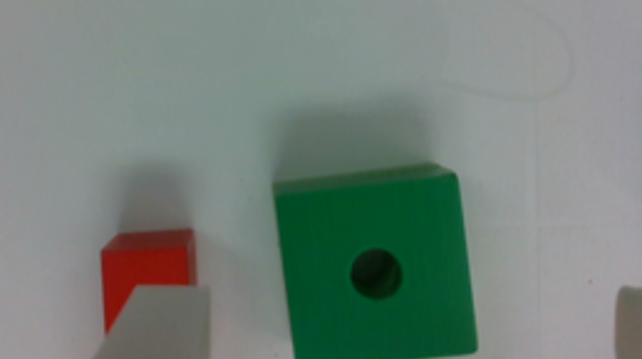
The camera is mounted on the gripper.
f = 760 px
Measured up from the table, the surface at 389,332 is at 1.1 inches.
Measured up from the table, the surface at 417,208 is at 1.1 inches.
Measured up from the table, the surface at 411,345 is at 1.1 inches.
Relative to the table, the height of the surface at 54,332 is 0.0 inches.
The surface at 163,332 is 6.3 inches above the table.
